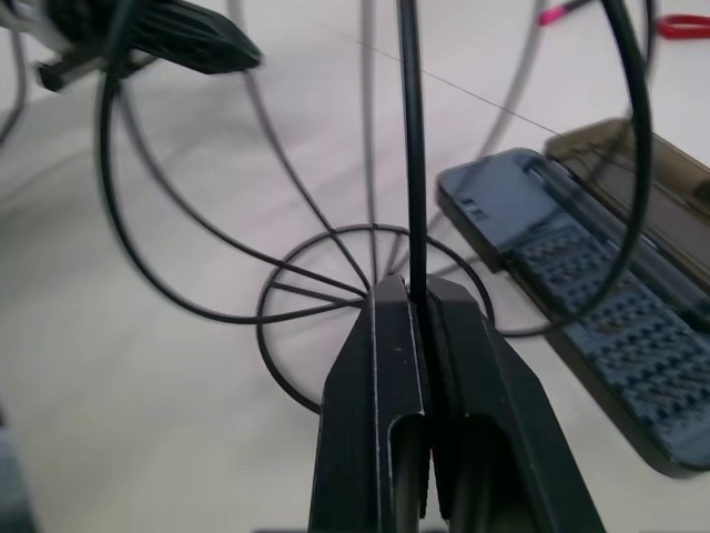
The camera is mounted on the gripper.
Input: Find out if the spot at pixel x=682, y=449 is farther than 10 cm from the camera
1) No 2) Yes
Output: 2)
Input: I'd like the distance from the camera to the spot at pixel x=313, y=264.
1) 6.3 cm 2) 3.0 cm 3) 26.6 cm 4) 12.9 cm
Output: 3)
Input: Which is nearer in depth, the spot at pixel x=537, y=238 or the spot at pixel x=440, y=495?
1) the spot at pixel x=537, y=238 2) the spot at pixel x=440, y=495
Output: 2)
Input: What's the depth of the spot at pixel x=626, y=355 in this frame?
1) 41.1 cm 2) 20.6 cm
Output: 2)
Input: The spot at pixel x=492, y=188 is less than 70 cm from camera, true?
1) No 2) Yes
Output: 2)
